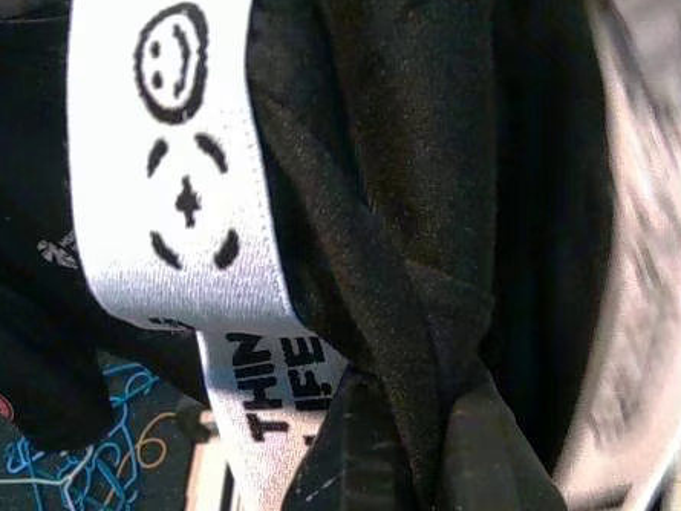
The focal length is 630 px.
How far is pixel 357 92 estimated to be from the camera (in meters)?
0.087

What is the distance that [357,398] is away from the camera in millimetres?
77

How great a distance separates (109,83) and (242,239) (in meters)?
0.033

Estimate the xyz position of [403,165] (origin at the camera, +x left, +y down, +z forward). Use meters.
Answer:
(-0.009, -0.012, 0.086)

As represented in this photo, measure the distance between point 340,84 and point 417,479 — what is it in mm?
53

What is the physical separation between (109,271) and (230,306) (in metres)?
0.021

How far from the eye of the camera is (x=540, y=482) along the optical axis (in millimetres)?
68

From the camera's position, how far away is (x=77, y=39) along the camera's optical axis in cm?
9.4

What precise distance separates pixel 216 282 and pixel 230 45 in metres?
0.032

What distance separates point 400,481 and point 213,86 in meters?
0.055

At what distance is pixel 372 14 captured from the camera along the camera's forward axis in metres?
0.086

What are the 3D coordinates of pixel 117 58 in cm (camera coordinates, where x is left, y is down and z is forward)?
(3.3, -2.9, 9.2)

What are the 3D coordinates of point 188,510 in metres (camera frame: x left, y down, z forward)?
(0.200, 0.337, 0.801)

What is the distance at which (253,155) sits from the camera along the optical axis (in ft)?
0.264

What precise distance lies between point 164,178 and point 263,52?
2.2 centimetres

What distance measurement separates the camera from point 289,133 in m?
0.080

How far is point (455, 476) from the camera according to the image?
6.8 cm

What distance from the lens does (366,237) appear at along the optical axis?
0.256 feet
